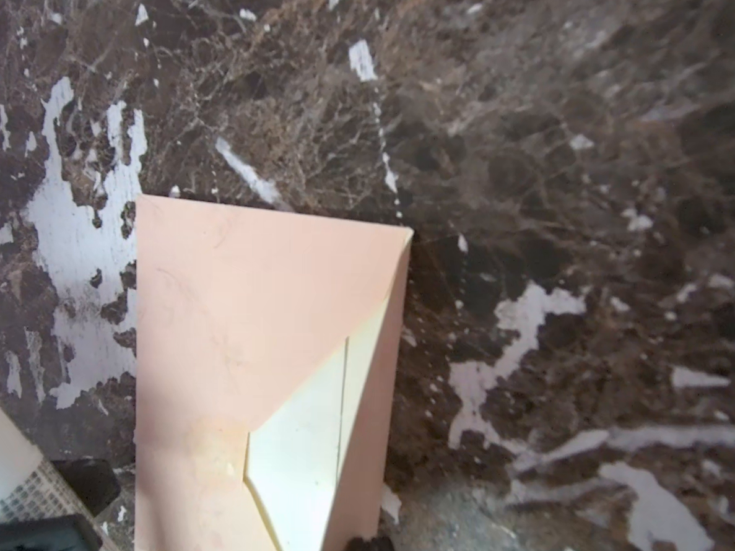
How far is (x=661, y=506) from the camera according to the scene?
0.10 meters

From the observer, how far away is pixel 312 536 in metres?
0.14

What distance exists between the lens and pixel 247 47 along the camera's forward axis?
0.14m

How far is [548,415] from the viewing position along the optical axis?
105mm

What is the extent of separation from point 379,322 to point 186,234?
0.08 meters

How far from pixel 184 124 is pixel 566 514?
0.544ft

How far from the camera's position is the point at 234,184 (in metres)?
0.14

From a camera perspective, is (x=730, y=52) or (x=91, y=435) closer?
(x=730, y=52)

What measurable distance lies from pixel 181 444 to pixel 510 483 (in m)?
0.12

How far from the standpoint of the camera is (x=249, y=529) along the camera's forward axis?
14.7cm

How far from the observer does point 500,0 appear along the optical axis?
4.09 inches

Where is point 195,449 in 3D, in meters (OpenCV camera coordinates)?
(-0.065, 0.062, 0.156)

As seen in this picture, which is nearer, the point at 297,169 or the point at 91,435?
the point at 297,169

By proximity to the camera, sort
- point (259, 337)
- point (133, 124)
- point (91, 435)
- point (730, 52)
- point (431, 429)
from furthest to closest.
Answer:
1. point (91, 435)
2. point (133, 124)
3. point (259, 337)
4. point (431, 429)
5. point (730, 52)

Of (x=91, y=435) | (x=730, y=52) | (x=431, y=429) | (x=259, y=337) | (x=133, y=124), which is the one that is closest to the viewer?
(x=730, y=52)

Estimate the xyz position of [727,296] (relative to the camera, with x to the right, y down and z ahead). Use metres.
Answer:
(0.076, 0.004, 0.088)

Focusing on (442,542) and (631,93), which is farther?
(442,542)

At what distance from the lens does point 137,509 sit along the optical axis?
17.8 cm

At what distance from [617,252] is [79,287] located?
0.21 meters

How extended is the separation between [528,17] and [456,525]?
0.13 meters

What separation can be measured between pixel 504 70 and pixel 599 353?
0.224ft

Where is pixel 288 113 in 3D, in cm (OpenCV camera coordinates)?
(-2.5, -4.7, 13.2)

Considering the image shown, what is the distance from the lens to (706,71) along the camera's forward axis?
0.287 feet
